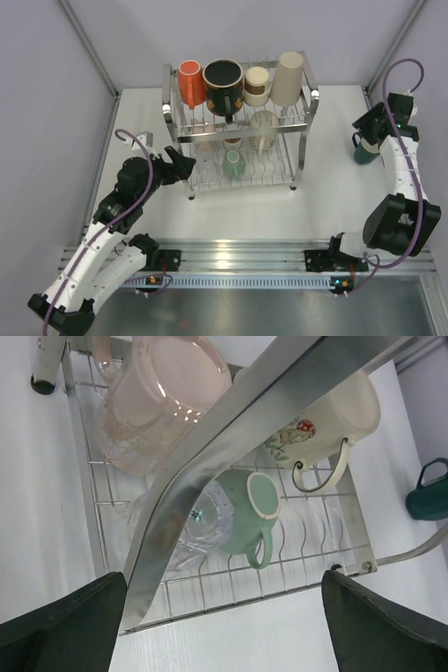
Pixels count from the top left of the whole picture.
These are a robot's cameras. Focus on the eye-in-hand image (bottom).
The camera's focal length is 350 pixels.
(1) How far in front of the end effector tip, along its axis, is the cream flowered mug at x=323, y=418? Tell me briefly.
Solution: About 10.3 inches along the axis.
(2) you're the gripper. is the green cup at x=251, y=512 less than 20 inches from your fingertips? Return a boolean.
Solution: True
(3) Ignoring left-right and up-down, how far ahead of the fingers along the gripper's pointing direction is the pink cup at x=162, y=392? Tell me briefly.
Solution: The pink cup at x=162, y=392: 6.1 inches.
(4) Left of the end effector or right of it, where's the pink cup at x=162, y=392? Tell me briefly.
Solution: Left for the pink cup at x=162, y=392.
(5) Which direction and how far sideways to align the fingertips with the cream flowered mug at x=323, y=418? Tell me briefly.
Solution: Best guess: 4.3 inches right.
